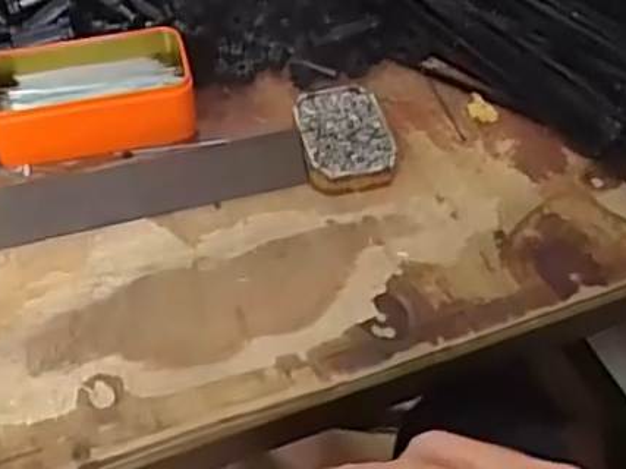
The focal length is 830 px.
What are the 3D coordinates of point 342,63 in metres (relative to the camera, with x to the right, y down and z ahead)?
(0.022, -0.129, 0.623)

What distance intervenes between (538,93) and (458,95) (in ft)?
0.187

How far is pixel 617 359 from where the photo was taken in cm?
105.7

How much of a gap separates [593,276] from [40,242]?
34.9 centimetres

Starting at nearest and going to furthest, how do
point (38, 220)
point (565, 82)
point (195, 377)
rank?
point (195, 377)
point (38, 220)
point (565, 82)

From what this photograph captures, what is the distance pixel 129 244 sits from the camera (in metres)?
0.529

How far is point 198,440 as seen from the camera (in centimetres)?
44.5

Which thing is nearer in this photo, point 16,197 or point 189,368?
point 189,368

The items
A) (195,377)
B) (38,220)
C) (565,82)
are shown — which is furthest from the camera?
(565,82)

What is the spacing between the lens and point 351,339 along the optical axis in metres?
0.481

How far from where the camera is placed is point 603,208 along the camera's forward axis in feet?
1.793

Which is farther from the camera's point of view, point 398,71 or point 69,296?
point 398,71

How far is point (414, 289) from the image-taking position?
0.503 m

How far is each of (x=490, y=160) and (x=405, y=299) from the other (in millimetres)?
134

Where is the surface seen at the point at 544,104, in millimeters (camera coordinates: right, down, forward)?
(165, -92, 594)

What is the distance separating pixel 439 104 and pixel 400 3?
0.317 feet

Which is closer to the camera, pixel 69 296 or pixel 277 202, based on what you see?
pixel 69 296

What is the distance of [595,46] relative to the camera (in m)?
0.614

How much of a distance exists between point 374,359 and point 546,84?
25.7 cm

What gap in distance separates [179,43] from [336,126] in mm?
130

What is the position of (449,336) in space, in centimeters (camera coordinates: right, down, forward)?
(7.9, 5.9, 48.4)

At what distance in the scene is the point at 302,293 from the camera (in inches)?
19.95

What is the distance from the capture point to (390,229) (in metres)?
0.537
